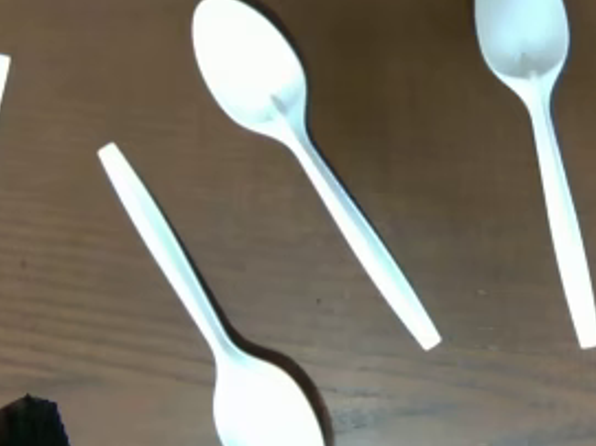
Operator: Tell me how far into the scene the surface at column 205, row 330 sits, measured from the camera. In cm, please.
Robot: around 30.6 centimetres
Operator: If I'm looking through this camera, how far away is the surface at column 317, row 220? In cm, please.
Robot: around 30.1 centimetres
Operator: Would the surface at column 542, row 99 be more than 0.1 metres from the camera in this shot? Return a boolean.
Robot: true
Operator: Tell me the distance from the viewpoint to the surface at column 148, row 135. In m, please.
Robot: around 0.314 metres
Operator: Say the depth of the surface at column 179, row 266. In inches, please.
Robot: around 12.2 inches
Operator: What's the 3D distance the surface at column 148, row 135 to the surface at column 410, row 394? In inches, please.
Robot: around 6.1 inches
